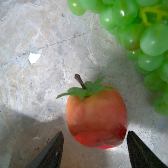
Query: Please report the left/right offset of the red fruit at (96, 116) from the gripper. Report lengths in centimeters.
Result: right 0.2 cm
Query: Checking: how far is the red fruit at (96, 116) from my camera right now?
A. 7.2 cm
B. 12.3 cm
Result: A. 7.2 cm
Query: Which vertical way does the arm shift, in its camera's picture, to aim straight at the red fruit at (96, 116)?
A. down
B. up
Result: B. up
